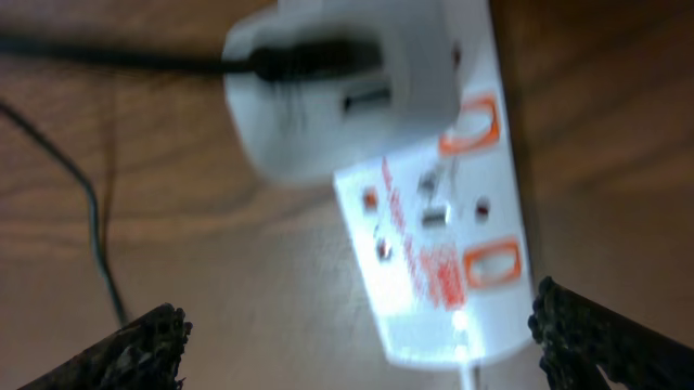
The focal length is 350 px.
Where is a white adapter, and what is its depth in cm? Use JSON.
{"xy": [317, 126], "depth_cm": 9.6}
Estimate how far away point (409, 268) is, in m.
0.141
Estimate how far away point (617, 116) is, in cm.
12.5
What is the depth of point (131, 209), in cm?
21.3
